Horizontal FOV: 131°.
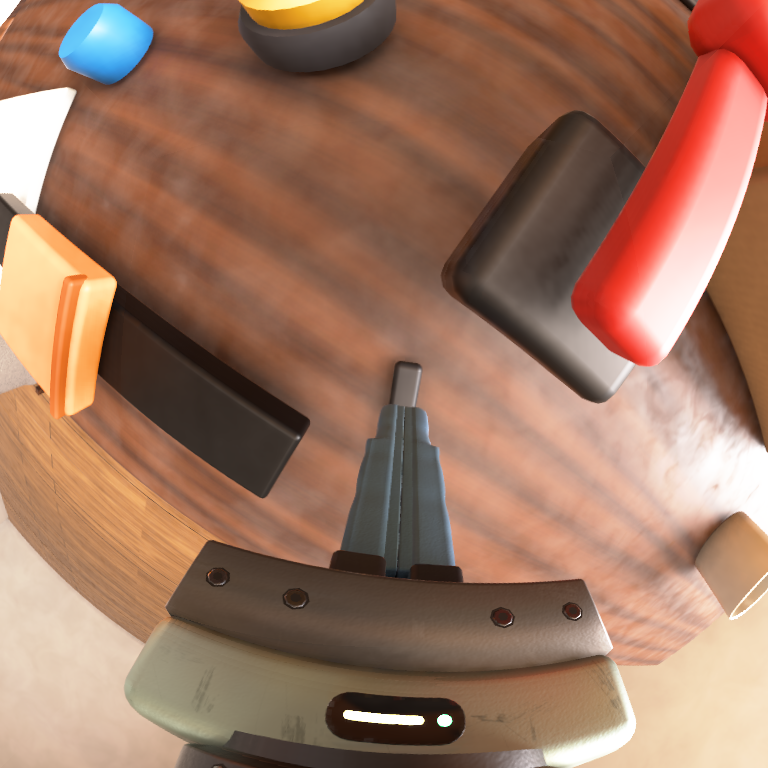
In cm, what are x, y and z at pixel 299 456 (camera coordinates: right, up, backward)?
(-6.4, -5.5, -24.6)

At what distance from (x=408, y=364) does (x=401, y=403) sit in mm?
26

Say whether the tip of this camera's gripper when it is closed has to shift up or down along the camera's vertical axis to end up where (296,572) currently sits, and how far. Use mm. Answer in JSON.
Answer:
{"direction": "down", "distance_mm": 17}

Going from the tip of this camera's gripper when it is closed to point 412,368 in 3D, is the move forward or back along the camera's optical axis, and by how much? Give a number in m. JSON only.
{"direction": "forward", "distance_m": 0.040}

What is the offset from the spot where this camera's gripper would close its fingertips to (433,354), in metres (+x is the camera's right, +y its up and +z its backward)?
(0.023, 0.037, -0.046)

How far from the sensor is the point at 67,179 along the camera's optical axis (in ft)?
0.57

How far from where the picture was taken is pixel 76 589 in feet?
6.69

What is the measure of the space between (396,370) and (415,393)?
0.02 meters

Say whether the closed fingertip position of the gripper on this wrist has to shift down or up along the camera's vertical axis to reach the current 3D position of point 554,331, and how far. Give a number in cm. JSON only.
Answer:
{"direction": "up", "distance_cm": 3.5}

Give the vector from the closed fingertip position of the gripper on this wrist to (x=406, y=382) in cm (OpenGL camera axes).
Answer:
(0.5, 1.9, -4.3)

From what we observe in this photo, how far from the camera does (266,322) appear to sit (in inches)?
8.39

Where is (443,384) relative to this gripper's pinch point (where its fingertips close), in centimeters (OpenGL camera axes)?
(3.0, 1.8, -5.2)

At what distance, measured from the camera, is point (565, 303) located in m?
0.09

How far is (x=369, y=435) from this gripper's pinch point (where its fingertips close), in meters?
0.07

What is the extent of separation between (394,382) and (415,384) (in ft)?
0.04

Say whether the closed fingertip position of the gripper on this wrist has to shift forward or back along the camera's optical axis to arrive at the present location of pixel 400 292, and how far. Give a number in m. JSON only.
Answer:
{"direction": "forward", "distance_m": 0.035}

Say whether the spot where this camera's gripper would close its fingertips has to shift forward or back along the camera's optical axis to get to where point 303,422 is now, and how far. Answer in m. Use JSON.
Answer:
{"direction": "forward", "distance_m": 0.025}

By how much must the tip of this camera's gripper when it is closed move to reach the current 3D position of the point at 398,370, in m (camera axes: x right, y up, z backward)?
(0.000, 0.027, -0.041)

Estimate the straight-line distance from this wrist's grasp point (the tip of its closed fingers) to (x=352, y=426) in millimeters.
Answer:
75

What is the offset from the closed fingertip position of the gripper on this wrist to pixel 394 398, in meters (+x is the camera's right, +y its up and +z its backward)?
(-0.003, 0.009, -0.047)
